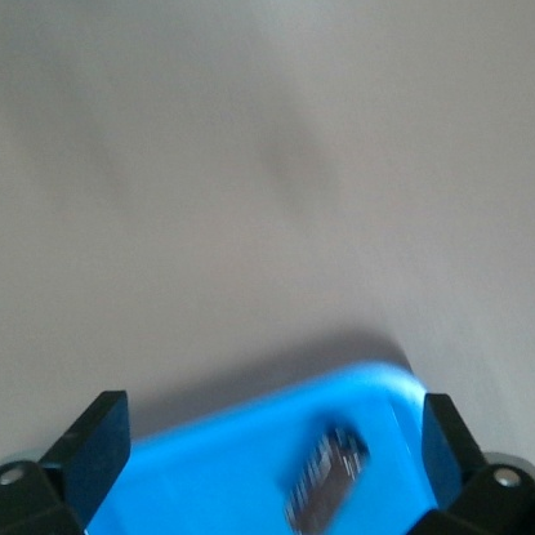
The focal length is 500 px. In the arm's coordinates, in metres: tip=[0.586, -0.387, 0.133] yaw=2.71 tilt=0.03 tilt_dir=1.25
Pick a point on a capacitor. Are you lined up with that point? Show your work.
Capacitor: pixel (326, 490)
Going straight down, the gripper lands at: (289, 306)
Gap right in the image ≈ 0.020 m
Gap up in the image ≈ -0.103 m
Image right, in the arm's axes = (cos(yaw), sin(yaw)) = (cos(2.71), sin(2.71)) = (-0.908, 0.418)
Image up, in the arm's axes = (-sin(yaw), cos(yaw)) = (-0.418, -0.908)
Move = gap right · image right + gap up · image up = 0.020 · (-0.908, 0.418) + (-0.103) · (-0.418, -0.908) = (0.025, 0.102) m
Target = tip + move = (0.586, -0.387) + (0.025, 0.102) = (0.611, -0.285) m
Length of the move = √(0.025² + 0.102²) = 0.105 m
Lined up (within 0.02 m)? 0.105 ≥ 0.02, so no
